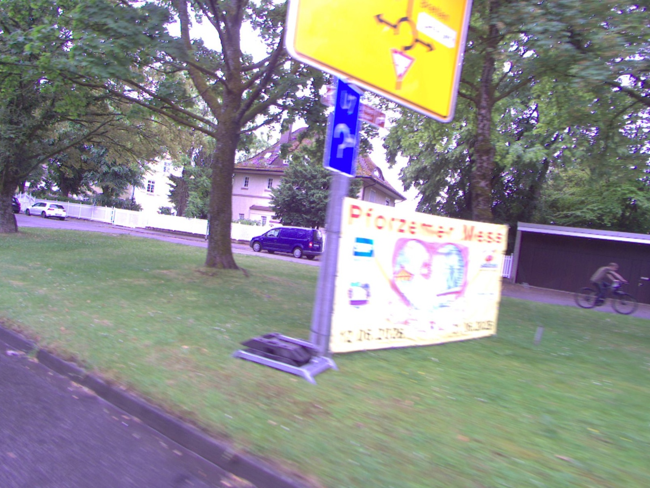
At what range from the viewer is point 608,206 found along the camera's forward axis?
2585cm

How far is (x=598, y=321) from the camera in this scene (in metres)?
9.19

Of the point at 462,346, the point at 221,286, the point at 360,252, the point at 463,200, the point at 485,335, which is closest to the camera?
the point at 360,252

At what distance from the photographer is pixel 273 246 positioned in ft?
80.3

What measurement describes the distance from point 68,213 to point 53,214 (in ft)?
24.7

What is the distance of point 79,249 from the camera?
14.0 m

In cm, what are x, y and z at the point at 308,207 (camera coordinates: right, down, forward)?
(-118, -249, 2870)

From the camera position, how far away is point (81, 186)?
1930 inches

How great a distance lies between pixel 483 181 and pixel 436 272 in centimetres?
671

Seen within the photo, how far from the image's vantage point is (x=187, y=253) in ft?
52.3

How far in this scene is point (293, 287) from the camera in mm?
9968

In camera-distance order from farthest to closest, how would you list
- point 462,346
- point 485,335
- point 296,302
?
point 296,302 > point 485,335 > point 462,346

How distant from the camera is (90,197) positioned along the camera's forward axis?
4903cm

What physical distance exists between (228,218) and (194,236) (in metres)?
24.7

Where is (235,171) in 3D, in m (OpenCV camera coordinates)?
(-2.44, -1.89, 10.85)

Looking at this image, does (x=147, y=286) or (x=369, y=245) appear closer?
(x=369, y=245)

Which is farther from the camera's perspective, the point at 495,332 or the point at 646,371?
the point at 495,332

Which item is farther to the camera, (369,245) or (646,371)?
(646,371)

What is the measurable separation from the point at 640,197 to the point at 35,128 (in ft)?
104

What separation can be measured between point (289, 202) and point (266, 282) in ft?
65.1

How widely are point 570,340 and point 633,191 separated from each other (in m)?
23.1

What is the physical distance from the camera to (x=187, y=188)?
36330 millimetres

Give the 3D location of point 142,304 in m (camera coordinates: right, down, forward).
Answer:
(-3.04, 0.98, 6.63)
